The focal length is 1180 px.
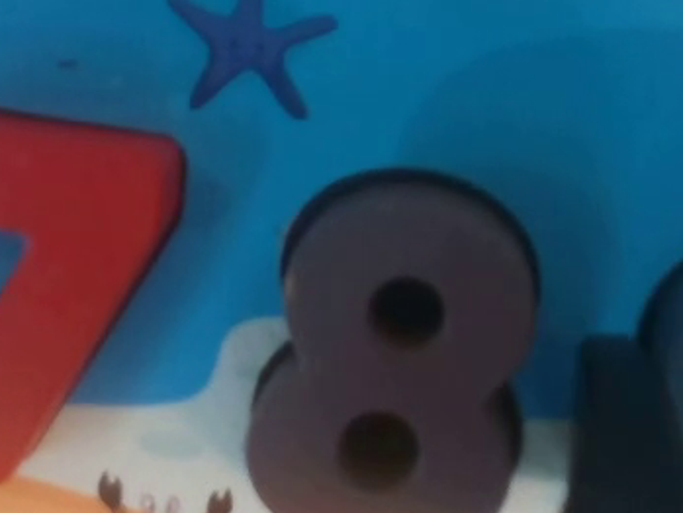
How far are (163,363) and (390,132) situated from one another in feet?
0.118

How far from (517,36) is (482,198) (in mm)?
17

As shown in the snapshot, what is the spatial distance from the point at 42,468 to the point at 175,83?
0.047 m

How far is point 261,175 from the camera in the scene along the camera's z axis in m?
0.124

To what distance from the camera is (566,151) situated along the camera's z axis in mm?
120

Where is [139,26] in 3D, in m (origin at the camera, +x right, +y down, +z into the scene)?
(-0.021, -0.024, 0.122)

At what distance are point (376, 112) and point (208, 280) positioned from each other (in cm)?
2.6

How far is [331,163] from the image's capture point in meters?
0.123

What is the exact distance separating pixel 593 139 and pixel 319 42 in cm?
3.0

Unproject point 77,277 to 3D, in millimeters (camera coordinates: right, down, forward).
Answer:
(-27, 2, 125)

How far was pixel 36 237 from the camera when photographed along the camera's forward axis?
0.124 meters

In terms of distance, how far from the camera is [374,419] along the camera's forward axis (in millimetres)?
127

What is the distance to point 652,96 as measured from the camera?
118 millimetres

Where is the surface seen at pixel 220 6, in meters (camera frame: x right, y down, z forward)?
(-0.012, -0.026, 0.121)

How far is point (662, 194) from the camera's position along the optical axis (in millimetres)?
120

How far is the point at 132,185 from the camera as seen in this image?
0.122 metres

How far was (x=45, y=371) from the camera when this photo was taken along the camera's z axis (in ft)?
0.423
